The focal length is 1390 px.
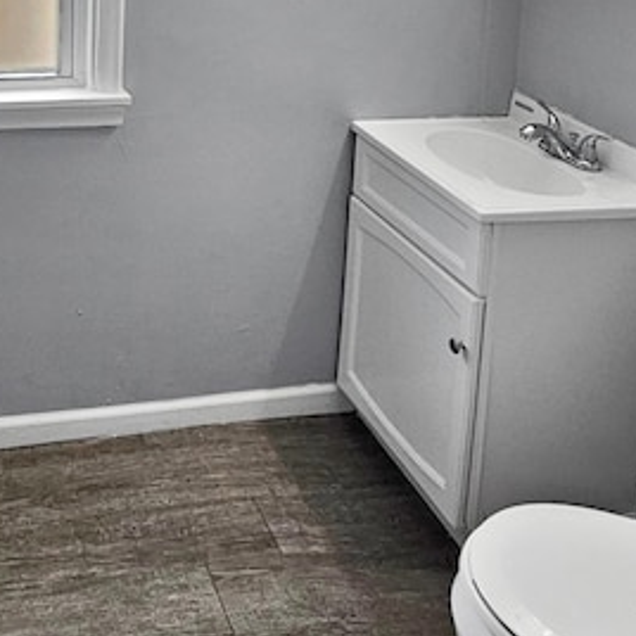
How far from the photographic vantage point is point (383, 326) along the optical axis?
320 centimetres

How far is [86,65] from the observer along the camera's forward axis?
308cm

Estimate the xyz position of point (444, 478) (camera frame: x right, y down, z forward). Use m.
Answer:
(0.25, 0.32, 2.91)

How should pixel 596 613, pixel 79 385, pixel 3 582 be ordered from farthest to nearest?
1. pixel 79 385
2. pixel 3 582
3. pixel 596 613

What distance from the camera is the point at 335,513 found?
3.13m

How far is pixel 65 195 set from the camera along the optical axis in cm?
315

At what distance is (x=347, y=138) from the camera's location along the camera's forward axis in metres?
3.31

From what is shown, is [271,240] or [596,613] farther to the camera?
[271,240]

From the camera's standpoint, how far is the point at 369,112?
329cm

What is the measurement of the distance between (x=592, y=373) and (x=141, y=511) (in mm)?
1005

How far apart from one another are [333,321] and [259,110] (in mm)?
585

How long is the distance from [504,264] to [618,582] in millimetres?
737

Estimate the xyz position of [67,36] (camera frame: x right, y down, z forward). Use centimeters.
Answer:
(-57, -64, 309)

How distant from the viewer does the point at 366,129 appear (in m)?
3.23

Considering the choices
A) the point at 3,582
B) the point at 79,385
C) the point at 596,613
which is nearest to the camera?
the point at 596,613

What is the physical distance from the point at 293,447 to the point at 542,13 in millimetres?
1179

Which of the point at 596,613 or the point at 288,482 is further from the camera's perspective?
the point at 288,482

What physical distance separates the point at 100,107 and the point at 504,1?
3.28 feet

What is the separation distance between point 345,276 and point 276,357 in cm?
26

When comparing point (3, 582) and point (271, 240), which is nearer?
point (3, 582)

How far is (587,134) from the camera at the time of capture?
10.1 feet

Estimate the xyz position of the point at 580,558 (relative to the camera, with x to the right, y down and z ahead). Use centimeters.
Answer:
(39, 36, 219)

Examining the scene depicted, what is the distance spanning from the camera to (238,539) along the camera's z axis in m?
3.01
